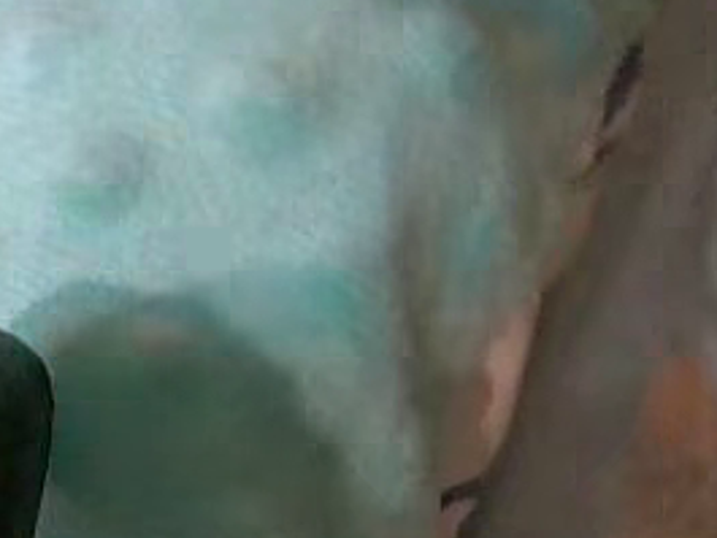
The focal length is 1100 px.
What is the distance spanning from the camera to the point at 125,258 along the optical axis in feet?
0.373

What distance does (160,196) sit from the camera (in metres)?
0.115

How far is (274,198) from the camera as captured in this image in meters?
0.115

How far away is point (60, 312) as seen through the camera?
11.3 centimetres

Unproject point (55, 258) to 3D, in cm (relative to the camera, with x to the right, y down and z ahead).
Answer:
(-3.2, -0.1, 11.6)

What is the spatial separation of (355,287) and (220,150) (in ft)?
0.069

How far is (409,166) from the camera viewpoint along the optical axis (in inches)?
4.83

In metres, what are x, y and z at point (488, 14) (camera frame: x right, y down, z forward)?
(0.016, -0.032, 0.142)

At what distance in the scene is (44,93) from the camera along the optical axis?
0.419ft

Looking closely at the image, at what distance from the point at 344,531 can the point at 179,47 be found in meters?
0.057

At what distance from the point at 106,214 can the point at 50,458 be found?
0.086 feet

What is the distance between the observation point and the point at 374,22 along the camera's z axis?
0.427ft

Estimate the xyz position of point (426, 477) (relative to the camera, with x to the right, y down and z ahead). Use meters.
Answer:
(0.007, 0.022, 0.115)

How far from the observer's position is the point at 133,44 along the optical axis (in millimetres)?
128

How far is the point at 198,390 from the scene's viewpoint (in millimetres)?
108

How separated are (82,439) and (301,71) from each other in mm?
47

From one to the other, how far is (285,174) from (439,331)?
0.024 metres
